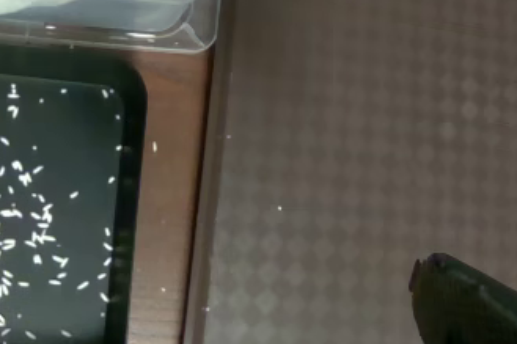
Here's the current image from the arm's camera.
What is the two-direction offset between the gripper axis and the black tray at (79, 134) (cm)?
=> The alignment correction needed for the black tray at (79, 134) in gripper coordinates is 6.5 cm left and 8.2 cm down.
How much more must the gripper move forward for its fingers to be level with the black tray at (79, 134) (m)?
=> About 0.203 m, forward only.
